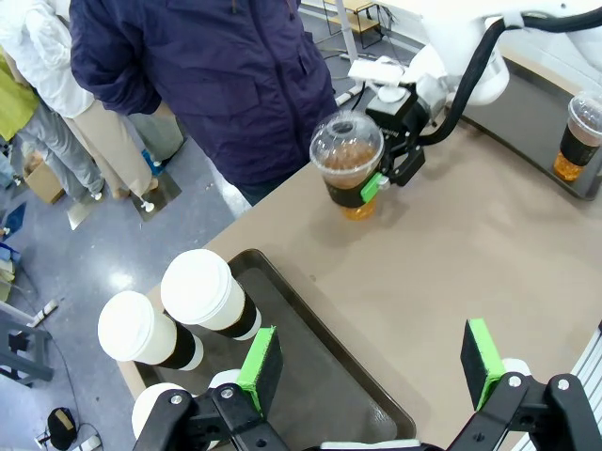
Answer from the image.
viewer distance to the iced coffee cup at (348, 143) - 41 cm
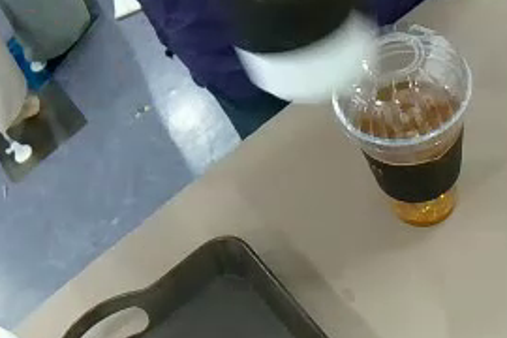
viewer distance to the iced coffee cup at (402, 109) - 44 cm
